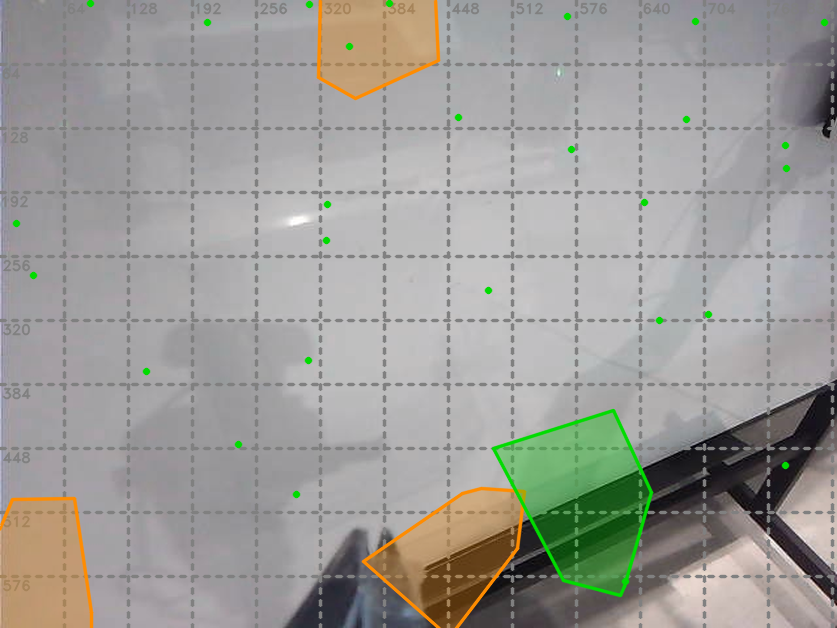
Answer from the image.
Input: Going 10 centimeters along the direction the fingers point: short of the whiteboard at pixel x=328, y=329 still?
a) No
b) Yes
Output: b)
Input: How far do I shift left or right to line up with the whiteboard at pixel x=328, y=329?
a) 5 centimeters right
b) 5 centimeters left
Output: b)
